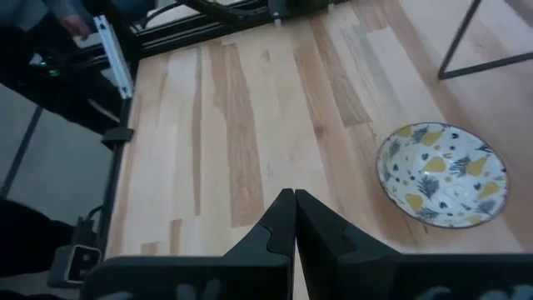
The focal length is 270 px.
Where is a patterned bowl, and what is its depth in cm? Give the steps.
Location: (441, 169)
Opposite edges: (432, 224), (451, 126)
Apparent size = √((451 - 432)² + (224 - 126)²) = 100 px
Actual size ≈ 11.1 cm
Depth = focal length · actual size / apparent size = 270 · 11.1 / 100 = 30.0 cm
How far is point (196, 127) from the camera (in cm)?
45.5
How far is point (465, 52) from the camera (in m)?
0.413
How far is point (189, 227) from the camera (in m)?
0.367
